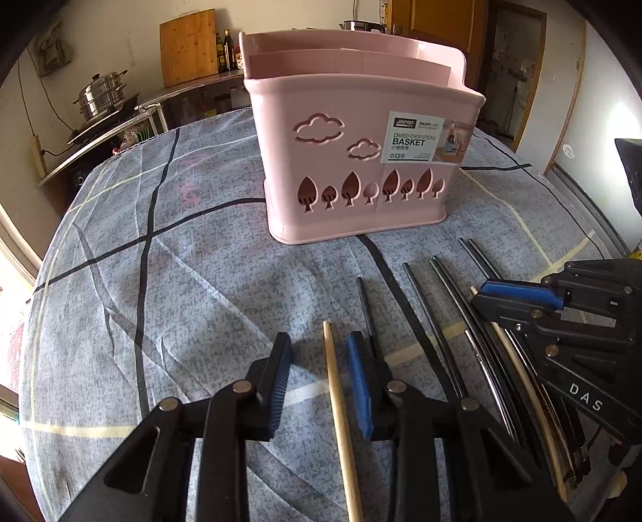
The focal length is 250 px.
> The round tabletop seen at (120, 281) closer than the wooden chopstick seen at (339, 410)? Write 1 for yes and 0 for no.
0
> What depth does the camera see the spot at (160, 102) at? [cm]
About 66.0 cm
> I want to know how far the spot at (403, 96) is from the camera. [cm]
About 9.7 cm
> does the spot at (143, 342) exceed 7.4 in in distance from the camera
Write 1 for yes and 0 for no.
0
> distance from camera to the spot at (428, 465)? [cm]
About 4.3 cm
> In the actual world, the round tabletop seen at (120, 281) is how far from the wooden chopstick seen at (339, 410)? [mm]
About 178 mm
